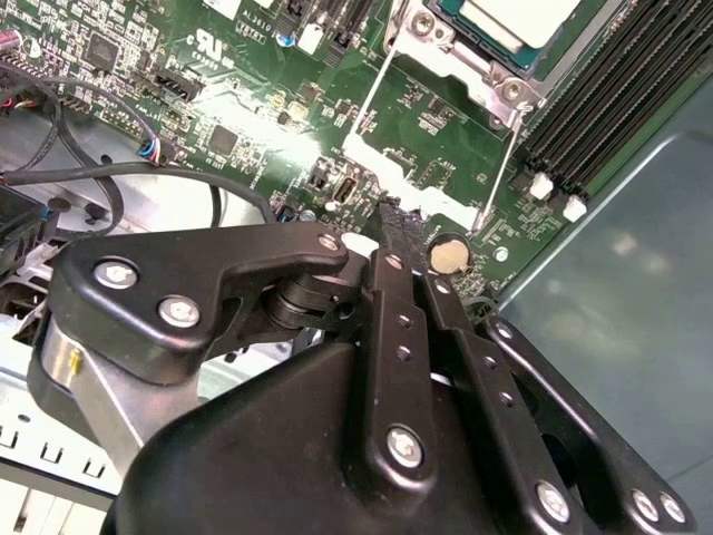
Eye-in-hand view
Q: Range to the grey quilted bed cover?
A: I can't see the grey quilted bed cover here.
